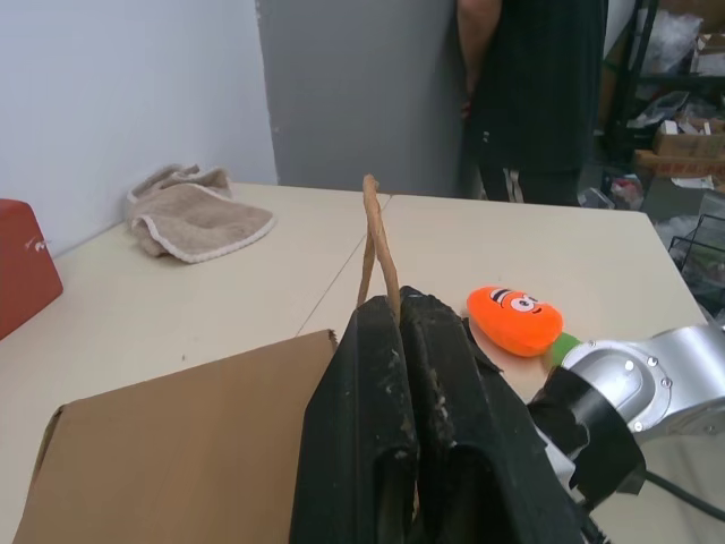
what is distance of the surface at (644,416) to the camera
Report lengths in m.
Around 0.226 meters
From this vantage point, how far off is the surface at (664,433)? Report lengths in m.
Around 0.234 meters
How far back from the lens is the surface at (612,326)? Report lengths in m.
Around 0.407 meters
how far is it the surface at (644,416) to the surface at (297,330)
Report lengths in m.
Around 0.294 meters
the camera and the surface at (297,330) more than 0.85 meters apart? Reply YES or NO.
NO
